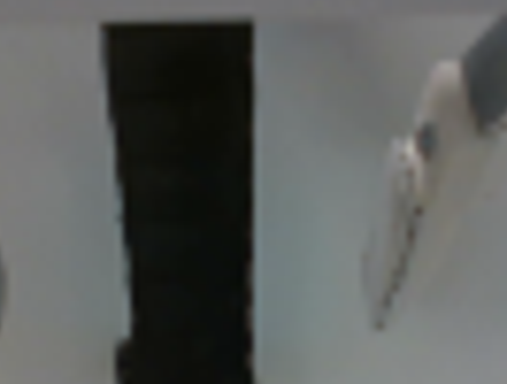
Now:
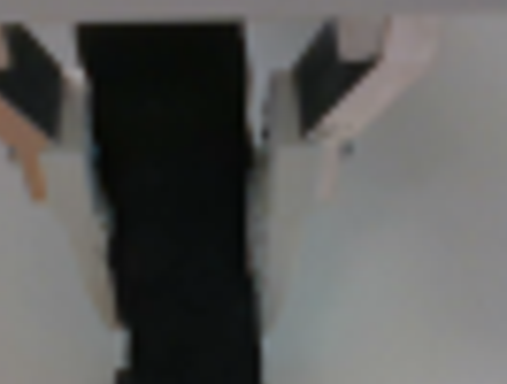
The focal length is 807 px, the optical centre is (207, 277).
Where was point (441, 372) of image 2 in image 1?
[392, 360]
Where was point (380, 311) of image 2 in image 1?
[338, 301]
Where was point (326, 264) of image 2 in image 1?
[291, 256]
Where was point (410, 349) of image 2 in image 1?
[365, 337]
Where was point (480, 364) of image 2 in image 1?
[427, 355]
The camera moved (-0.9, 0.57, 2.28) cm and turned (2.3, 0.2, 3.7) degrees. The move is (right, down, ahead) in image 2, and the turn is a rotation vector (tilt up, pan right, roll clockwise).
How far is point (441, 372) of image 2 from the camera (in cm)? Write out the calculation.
In image 1: (392, 360)
Lens distortion: small
Without the rotation = (392, 360) rotated by (-2.3, -0.2, -3.7) degrees = (396, 381)
Shift in x = 396 - 441 = -45 px
Pixels from centre = 396 - 207 = 189 px
Depth = (focal length * move right - pixels from centre * move ahead) / shift = (807 * (-0.9) - 189 * 2.28) / (-45) = (-726.3 - 430.92) / (-45) = -1157.22 / (-45) = 25.7 cm
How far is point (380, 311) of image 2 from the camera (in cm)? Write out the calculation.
In image 1: (338, 301)
Lens distortion: small
Without the rotation = (338, 301) rotated by (-2.3, -0.2, -3.7) degrees = (338, 325)
Shift in x = 338 - 380 = -42 px
Pixels from centre = 338 - 207 = 131 px
Depth = (focal length * move right - pixels from centre * move ahead) / shift = (807 * (-0.9) - 131 * 2.28) / (-42) = (-726.3 - 298.68) / (-42) = -1024.98 / (-42) = 24.4 cm
